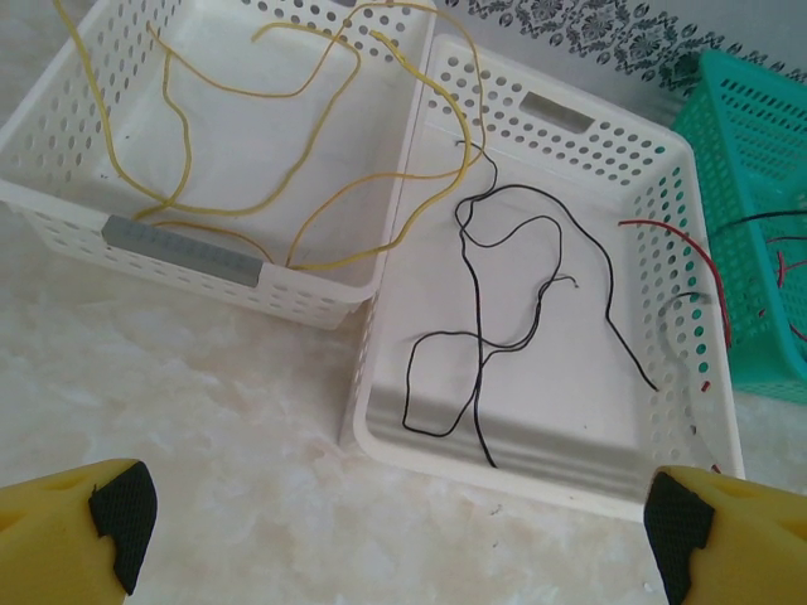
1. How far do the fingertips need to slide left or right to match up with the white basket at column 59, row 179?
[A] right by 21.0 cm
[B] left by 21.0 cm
B
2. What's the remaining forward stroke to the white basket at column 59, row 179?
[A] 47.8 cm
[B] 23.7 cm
B
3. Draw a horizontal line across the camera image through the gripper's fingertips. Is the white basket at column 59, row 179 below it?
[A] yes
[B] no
B
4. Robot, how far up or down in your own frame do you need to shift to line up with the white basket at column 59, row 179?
up by 0.9 cm
